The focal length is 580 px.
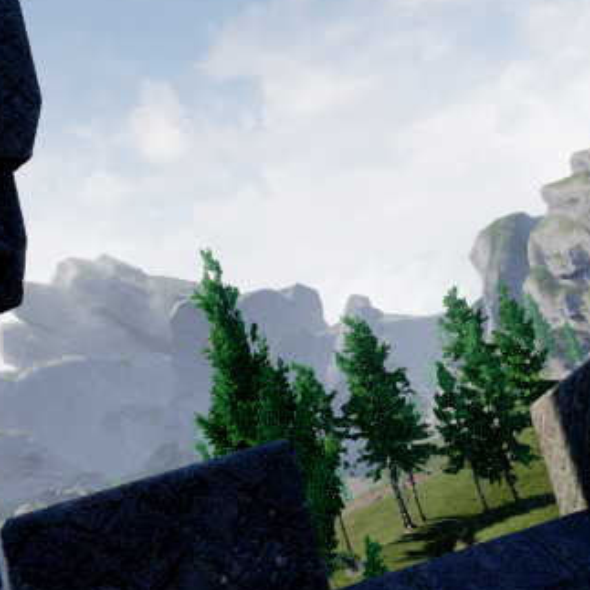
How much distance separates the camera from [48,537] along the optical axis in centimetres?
277

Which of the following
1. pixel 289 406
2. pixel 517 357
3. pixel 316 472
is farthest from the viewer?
pixel 517 357

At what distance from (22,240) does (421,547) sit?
35001 mm

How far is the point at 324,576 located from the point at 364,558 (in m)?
36.8

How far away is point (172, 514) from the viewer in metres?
2.80

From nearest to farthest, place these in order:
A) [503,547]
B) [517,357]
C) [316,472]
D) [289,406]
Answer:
[503,547], [316,472], [289,406], [517,357]

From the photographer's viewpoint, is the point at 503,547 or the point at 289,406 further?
the point at 289,406

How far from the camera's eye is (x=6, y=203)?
555cm

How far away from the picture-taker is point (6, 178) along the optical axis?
558 cm

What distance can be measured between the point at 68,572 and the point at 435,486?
1885 inches

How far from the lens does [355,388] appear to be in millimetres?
40001

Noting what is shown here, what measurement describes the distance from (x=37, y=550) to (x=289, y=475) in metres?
1.16

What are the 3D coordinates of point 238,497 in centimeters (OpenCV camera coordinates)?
(-26, 90, 282)

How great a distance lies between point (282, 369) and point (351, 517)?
4224 cm

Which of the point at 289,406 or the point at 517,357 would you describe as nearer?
the point at 289,406

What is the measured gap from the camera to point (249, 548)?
2825mm

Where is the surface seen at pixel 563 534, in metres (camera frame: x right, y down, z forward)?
(1.47, 1.27, 3.39)

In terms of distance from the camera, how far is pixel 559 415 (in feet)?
12.2

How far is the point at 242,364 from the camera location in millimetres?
9463

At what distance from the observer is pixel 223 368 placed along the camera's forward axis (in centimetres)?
927

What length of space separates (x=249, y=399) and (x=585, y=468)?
5.92 metres

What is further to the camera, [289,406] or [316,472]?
[289,406]

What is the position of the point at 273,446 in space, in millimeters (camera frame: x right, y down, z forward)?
(-103, 684, 2859)
